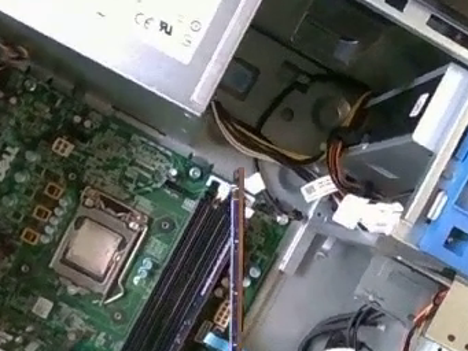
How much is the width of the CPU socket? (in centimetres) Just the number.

5.0

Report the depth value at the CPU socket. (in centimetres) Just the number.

38.8

